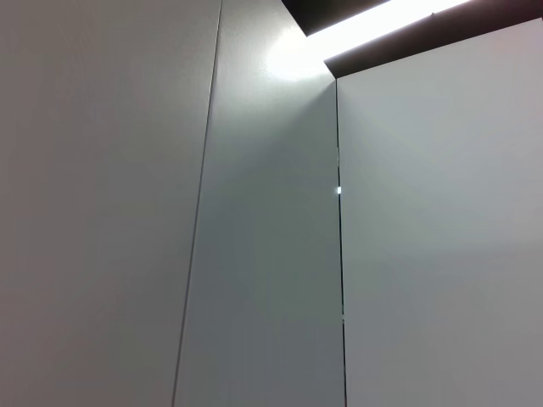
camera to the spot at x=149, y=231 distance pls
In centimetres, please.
I'd estimate 50.9 centimeters.
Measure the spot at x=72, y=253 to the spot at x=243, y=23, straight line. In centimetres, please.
About 48.1 centimeters apart.
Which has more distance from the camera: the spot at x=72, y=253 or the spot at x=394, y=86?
I think the spot at x=394, y=86.
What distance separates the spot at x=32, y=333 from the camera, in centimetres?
Somewhere near 38.4 centimeters.
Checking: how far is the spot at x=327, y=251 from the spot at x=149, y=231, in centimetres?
Roughly 44.5 centimeters.
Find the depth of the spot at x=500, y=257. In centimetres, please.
Estimated at 78.4 centimeters.
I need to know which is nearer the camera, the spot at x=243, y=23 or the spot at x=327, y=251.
The spot at x=243, y=23 is the nearer one.
